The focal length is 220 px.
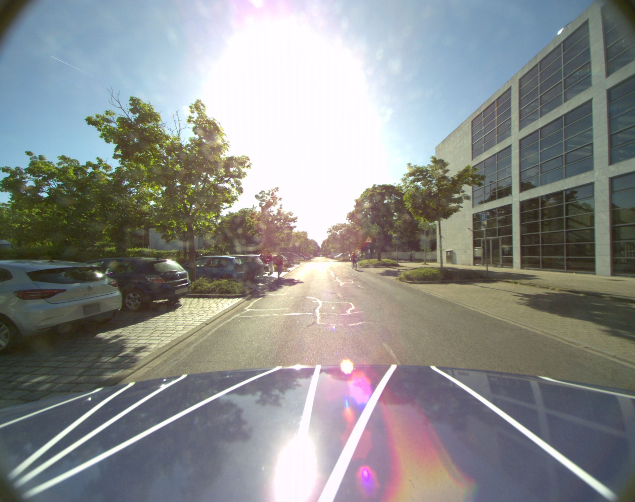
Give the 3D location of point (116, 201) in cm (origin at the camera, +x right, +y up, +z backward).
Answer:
(-1257, 319, -1384)

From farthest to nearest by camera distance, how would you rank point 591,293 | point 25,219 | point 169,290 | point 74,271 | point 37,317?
1. point 25,219
2. point 591,293
3. point 169,290
4. point 74,271
5. point 37,317

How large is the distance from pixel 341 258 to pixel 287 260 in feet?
92.8

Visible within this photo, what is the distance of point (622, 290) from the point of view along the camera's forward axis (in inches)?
336

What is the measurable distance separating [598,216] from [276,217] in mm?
20335

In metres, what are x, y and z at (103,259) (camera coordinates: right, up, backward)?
(-13.20, -0.36, -13.65)

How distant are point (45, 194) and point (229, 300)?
14631mm

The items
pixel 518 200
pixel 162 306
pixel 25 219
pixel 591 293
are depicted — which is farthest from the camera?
pixel 25 219

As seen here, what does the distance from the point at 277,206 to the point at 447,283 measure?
579 inches

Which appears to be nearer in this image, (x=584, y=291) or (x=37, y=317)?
(x=37, y=317)

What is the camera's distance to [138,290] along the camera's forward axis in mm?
5865

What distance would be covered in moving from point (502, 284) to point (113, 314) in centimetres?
1459

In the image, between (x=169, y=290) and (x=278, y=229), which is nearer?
(x=169, y=290)

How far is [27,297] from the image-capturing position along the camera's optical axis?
138 inches

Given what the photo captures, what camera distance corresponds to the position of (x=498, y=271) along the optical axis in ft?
54.7

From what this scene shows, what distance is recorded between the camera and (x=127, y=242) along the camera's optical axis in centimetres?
1634

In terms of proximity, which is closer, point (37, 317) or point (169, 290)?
point (37, 317)

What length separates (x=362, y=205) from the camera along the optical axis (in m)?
25.8

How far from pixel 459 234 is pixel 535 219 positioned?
306 inches

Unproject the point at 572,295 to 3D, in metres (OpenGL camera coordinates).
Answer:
(8.98, -1.48, -7.89)

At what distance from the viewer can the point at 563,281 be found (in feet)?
36.9

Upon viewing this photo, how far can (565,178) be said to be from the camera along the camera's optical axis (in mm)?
14154

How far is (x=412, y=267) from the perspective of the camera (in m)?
22.2
